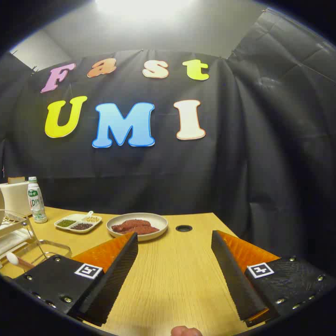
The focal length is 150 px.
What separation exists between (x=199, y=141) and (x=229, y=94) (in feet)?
1.429

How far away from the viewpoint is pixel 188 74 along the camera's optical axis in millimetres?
858

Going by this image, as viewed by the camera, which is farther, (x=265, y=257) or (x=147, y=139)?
(x=147, y=139)

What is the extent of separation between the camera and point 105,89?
2.553 feet

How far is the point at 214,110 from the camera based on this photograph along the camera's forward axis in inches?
31.94

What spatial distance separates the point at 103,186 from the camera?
2.459ft

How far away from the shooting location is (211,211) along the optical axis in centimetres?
76.2

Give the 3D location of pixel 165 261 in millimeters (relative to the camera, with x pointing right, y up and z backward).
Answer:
(-8, -232, -273)

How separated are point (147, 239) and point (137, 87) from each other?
2.993ft

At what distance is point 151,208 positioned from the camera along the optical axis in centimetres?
76.9

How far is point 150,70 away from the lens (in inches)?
32.62

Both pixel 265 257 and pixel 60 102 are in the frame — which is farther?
pixel 60 102

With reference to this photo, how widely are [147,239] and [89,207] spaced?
51.2cm

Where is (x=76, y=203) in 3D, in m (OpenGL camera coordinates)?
(-0.513, -0.217, -0.724)

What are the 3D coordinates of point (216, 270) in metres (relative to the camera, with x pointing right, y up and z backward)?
(0.091, -0.227, -0.220)

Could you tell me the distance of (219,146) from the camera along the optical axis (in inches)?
31.19

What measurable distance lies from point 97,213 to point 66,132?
564 mm

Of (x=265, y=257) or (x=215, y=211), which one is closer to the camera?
(x=265, y=257)

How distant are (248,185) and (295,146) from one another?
0.353m

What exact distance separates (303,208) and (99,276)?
2.541 feet

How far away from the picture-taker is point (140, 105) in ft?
2.621
